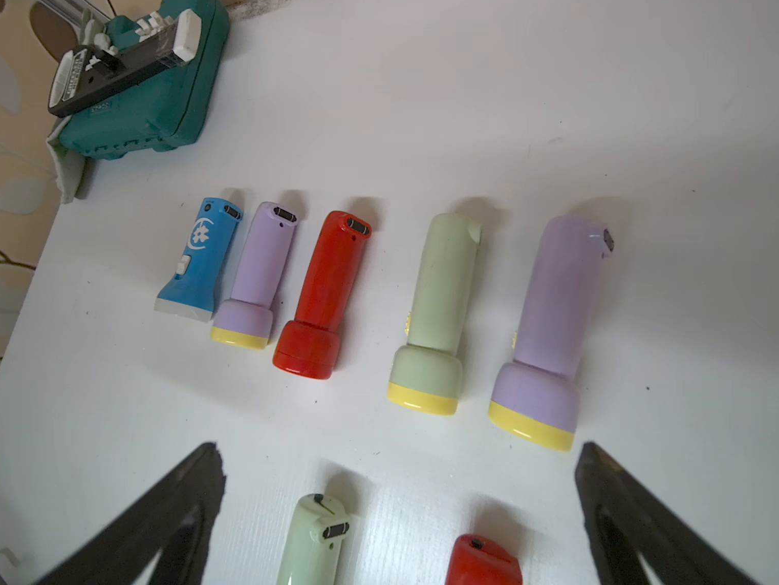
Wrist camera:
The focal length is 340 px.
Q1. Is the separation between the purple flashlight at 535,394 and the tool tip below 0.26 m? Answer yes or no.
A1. yes

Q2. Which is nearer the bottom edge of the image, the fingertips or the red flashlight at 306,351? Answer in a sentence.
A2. The fingertips are closer to the bottom edge than the red flashlight at 306,351.

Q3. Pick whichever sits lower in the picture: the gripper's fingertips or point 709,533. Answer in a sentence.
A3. In the picture, point 709,533 appears lower than the gripper's fingertips.

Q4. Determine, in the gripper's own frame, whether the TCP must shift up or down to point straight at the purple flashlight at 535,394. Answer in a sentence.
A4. It's down in the gripper's frame.

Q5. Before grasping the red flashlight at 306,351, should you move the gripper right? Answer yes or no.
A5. no

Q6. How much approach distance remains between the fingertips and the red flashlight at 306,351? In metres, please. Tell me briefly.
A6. 0.141 m or so.

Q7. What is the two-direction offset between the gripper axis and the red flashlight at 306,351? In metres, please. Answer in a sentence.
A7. The gripper should go 0.070 m to the left and 0.075 m down.

